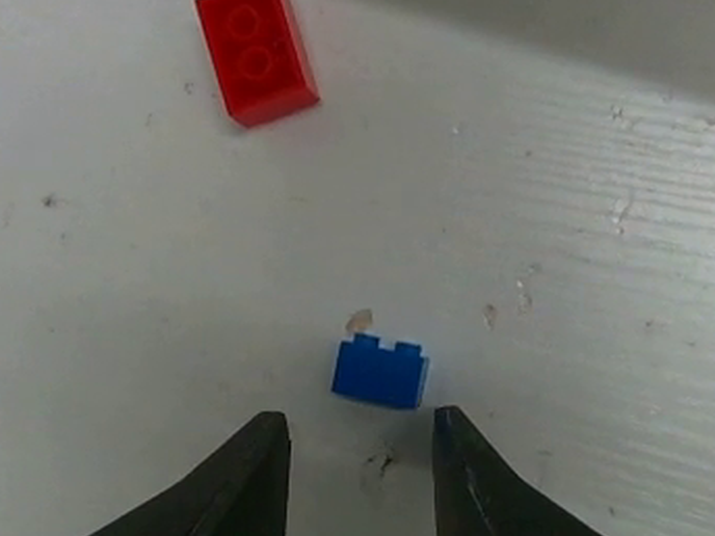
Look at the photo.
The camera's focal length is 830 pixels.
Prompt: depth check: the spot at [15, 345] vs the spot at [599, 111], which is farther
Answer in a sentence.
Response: When the spot at [15, 345] and the spot at [599, 111] are compared by camera distance, the farther is the spot at [15, 345].

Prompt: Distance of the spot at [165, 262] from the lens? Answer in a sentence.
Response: From where the picture was taken, the spot at [165, 262] is about 16.6 cm away.

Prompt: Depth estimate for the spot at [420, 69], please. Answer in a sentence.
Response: The distance from the camera to the spot at [420, 69] comes out to 15.7 cm.

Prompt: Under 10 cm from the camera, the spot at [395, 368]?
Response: No.

